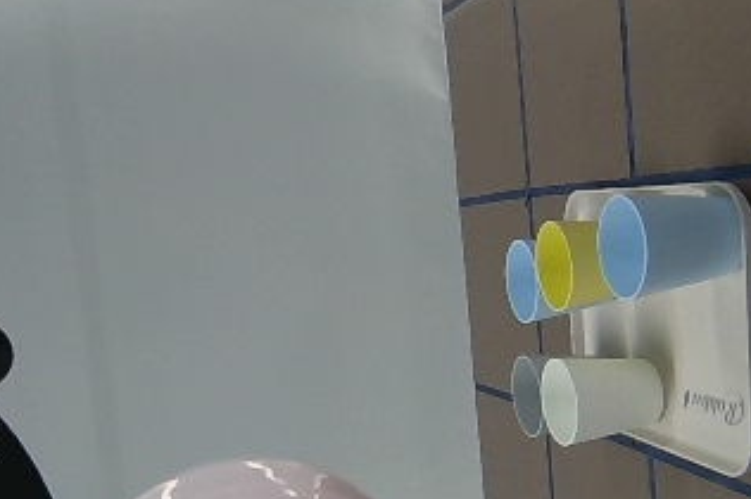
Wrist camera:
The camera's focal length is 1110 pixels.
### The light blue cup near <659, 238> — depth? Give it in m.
0.769 m

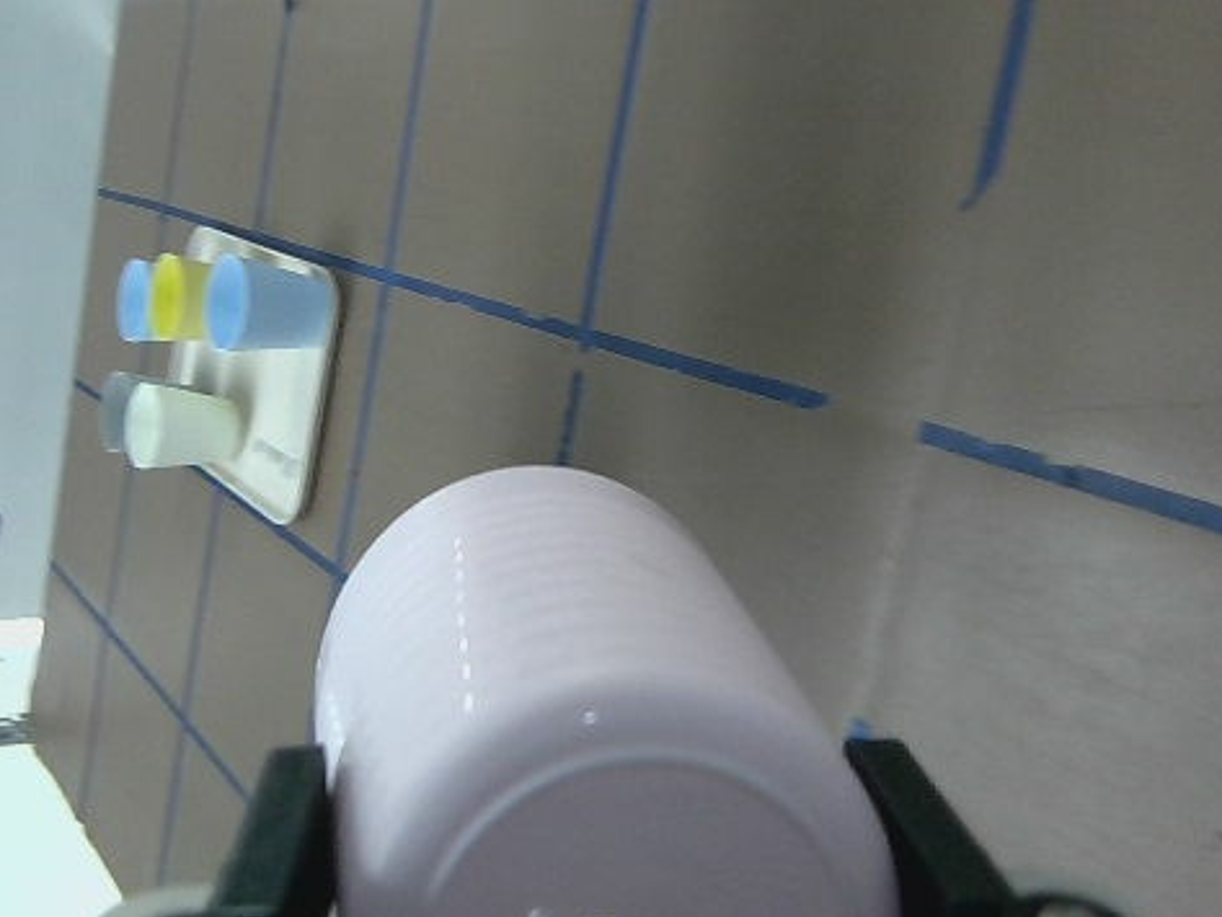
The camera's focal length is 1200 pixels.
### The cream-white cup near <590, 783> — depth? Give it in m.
0.111 m

